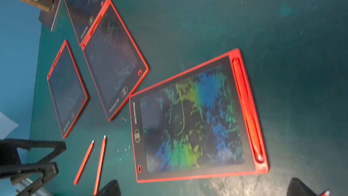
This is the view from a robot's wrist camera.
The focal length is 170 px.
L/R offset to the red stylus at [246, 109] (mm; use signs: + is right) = 53
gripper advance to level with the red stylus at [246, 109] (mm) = 126
